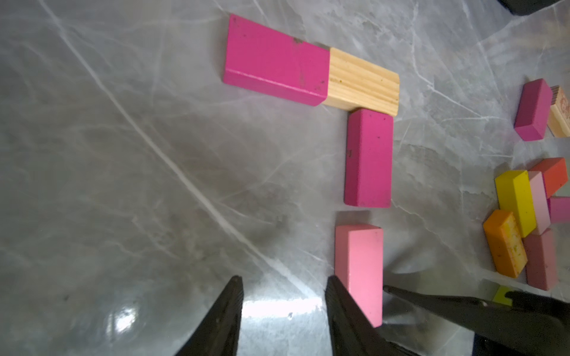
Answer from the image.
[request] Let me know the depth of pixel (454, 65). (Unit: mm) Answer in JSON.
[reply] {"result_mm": 191}
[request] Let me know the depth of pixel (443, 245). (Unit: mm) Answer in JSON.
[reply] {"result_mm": 180}
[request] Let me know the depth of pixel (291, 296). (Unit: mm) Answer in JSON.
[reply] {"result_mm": 125}
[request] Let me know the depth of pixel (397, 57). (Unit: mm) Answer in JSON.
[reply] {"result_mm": 163}
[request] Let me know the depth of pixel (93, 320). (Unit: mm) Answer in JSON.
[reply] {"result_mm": 90}
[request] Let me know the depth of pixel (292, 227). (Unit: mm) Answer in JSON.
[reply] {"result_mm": 126}
